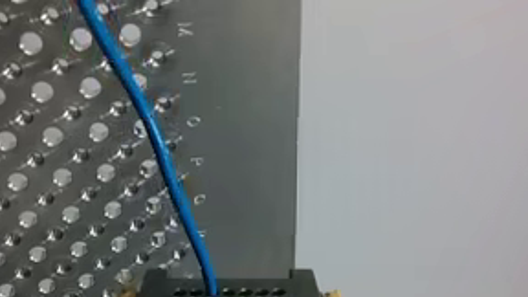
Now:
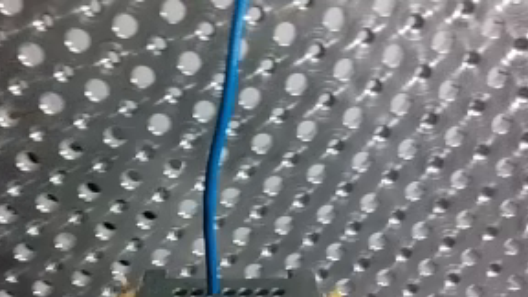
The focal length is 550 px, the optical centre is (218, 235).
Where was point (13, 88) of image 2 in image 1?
out of view
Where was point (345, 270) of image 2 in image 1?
out of view
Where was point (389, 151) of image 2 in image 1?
[9, 219]
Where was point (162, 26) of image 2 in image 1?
out of view
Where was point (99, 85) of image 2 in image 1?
out of view
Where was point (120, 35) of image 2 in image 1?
out of view
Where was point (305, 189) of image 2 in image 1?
out of view
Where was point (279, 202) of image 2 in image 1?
out of view
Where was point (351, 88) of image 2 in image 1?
out of view
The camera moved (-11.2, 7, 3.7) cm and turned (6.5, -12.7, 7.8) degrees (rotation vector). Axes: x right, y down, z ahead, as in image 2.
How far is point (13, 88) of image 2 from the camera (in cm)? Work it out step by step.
In image 1: out of view, so can't triangulate
Depth ≈ 22.9 cm
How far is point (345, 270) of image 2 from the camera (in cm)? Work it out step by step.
In image 1: out of view, so can't triangulate
Depth ≈ 26.5 cm
